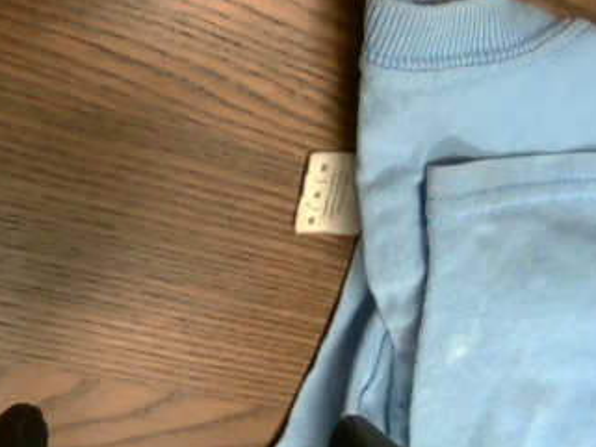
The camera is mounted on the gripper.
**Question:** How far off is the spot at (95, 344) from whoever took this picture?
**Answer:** 18.8 cm

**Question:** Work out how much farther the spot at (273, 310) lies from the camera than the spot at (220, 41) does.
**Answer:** 4.2 cm

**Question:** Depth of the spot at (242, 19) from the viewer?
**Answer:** 16.2 cm

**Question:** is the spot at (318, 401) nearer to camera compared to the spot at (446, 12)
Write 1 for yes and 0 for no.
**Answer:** 0

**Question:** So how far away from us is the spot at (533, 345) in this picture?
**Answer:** 21.2 cm

